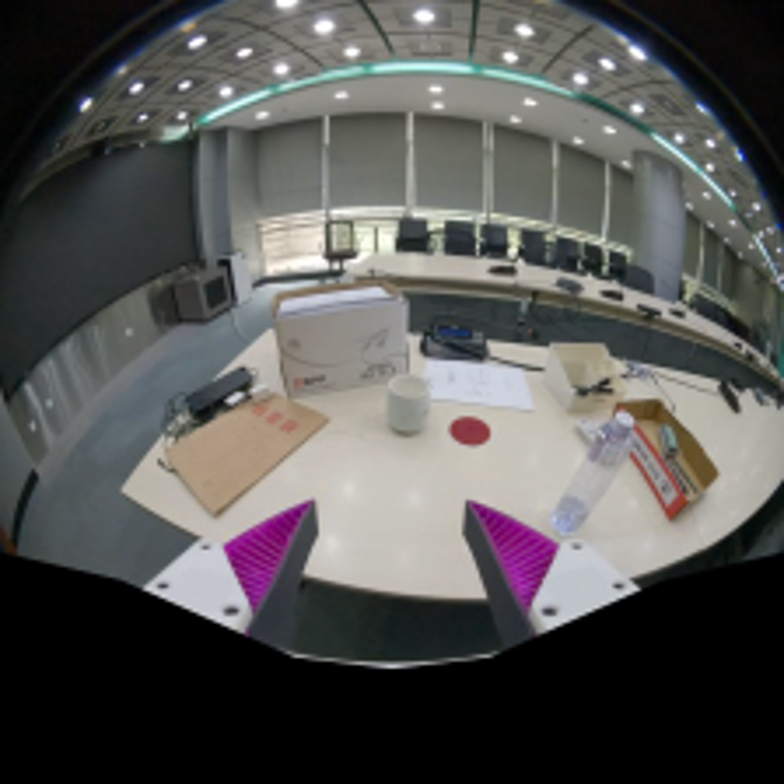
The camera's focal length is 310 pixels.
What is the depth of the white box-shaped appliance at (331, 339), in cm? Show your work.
Actual span ≈ 29.9 cm
Opposite edges: (278, 346), (403, 330)
Span in the image = sqrt((403 - 278)^2 + (346 - 330)^2) = 126 px
Distance = focal length * actual span / span in the image = 310 * 29.9 / 126 = 73.6 cm
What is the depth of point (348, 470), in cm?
56.2
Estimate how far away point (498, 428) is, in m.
0.66
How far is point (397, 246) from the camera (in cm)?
437.9
